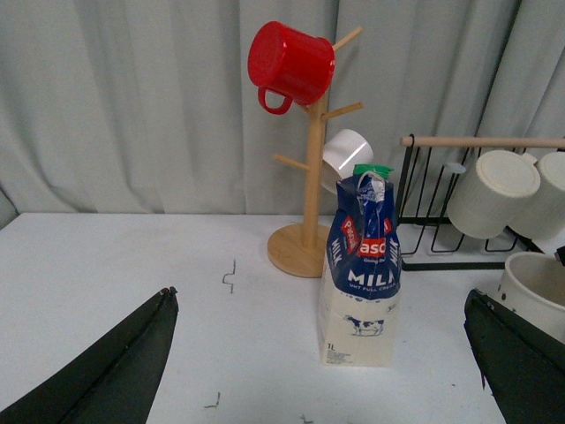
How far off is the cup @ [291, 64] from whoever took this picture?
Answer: 34.5 centimetres.
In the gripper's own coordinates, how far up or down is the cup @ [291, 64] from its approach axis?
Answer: Up by 2.7 centimetres.
